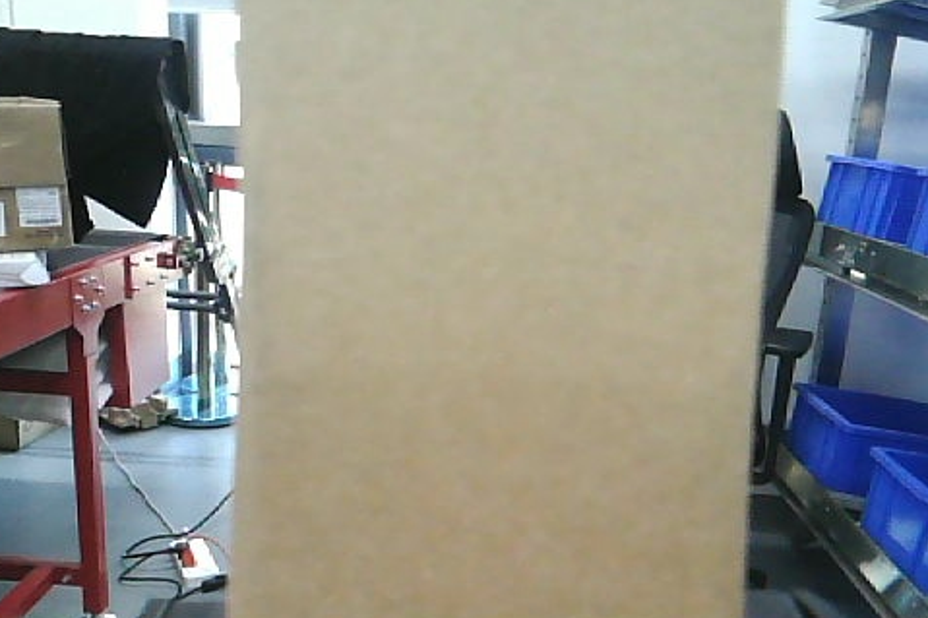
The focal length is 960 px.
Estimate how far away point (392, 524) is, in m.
0.081
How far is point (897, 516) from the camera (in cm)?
179.5
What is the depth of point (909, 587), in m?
1.680
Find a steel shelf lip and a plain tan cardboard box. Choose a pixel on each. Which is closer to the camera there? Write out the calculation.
Steel shelf lip: at (913, 617), depth ≈ 165.2 cm
Plain tan cardboard box: at (512, 161), depth ≈ 7.9 cm
Depths: 7.9 < 165.2
Answer: plain tan cardboard box
